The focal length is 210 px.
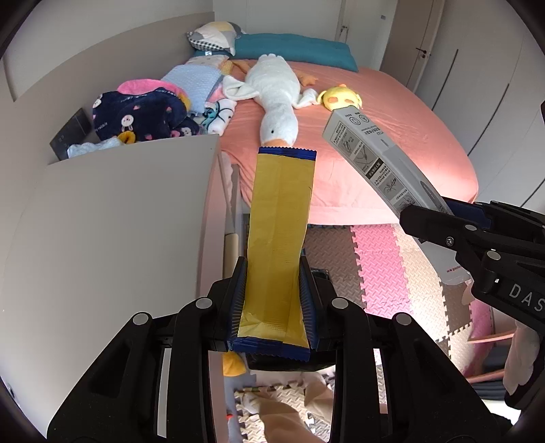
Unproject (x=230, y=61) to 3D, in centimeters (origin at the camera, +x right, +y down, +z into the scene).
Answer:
(-32.7, -117.3, 124.2)

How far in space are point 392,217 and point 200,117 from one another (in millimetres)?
1083

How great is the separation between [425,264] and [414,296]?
0.230 metres

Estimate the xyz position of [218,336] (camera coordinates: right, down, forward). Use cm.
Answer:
(-2.0, 4.3, 6.4)

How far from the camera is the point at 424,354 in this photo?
0.045 meters

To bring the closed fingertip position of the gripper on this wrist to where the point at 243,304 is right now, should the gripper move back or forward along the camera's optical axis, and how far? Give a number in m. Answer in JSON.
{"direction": "back", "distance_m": 0.031}

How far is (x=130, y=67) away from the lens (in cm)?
56.5

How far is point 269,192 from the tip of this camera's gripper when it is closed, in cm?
5.3

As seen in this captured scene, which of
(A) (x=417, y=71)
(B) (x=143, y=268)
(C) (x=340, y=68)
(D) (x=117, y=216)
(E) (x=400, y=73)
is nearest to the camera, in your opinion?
(B) (x=143, y=268)

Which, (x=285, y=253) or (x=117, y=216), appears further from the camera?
(x=117, y=216)

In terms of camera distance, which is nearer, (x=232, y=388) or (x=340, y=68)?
(x=232, y=388)

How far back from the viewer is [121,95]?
414mm

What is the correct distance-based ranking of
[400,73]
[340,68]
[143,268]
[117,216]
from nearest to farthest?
[143,268], [117,216], [340,68], [400,73]

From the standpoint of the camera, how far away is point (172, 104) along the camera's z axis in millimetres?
454

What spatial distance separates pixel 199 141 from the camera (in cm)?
31.1

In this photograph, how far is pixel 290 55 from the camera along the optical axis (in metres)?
1.362

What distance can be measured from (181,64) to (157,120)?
115.5 cm

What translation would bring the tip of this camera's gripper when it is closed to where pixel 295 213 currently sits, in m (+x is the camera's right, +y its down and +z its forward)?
(0.015, -0.037, 0.003)

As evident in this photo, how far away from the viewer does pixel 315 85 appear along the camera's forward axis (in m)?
1.091

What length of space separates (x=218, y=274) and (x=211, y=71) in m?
0.977

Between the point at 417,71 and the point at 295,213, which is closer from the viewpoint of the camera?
the point at 295,213

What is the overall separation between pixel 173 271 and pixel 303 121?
32.74 inches

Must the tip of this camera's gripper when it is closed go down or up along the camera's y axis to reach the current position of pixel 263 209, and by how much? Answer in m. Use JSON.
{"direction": "up", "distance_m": 0.039}

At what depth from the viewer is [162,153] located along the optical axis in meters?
0.293

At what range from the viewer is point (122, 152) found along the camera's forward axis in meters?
0.296

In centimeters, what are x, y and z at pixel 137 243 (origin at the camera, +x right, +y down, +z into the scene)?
(-16.0, 3.1, 20.9)

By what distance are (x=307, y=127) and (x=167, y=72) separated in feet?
3.081
